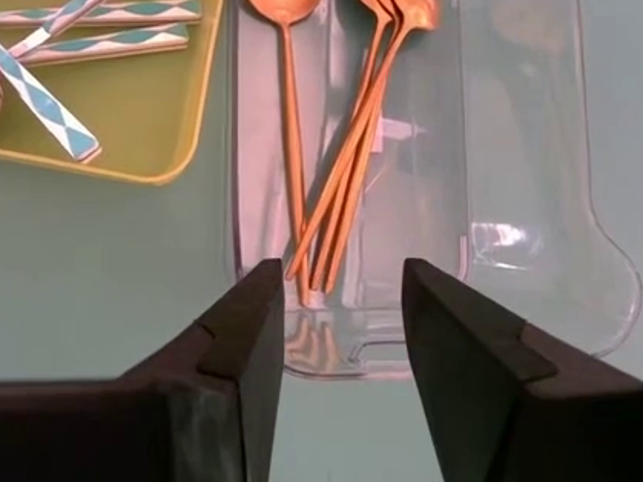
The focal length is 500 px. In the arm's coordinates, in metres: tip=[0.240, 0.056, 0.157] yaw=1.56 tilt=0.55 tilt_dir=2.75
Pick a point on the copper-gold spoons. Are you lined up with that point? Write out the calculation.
Copper-gold spoons: at (352, 112)
Where the gripper would land: (246, 282)
Error right in the image ≈ 0.061 m
Error up in the image ≈ 0.098 m
Image right, in the arm's axes = (cos(yaw), sin(yaw)) = (cos(1.56), sin(1.56)) = (0.011, 1.000)
Image up, in the arm's axes = (-sin(yaw), cos(yaw)) = (-1.000, 0.011)
Move = error right * image right + error up * image up = 0.061 * (0.011, 1.000) + 0.098 * (-1.000, 0.011) = (-0.097, 0.062) m
New position = tip + move = (0.240, 0.056) + (-0.097, 0.062) = (0.143, 0.118) m
Length of the move = sqrt((-0.097)^2 + 0.062^2) = 0.115 m
Lined up (within 0.02 m)? 0.115 >= 0.02, so no
